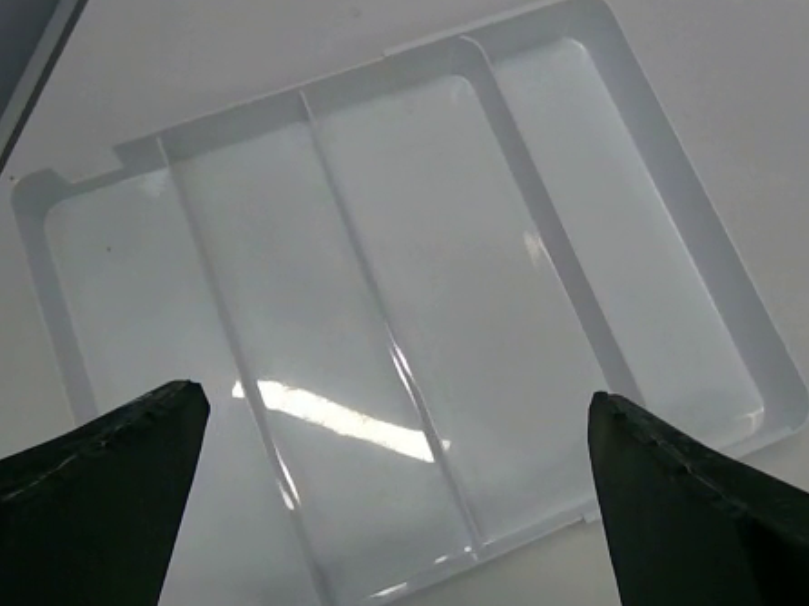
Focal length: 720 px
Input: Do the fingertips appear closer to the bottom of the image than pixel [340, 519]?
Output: No.
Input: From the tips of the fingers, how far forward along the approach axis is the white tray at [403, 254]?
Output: 202 millimeters in the pointing direction.
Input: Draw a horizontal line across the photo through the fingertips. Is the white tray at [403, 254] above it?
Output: Yes.
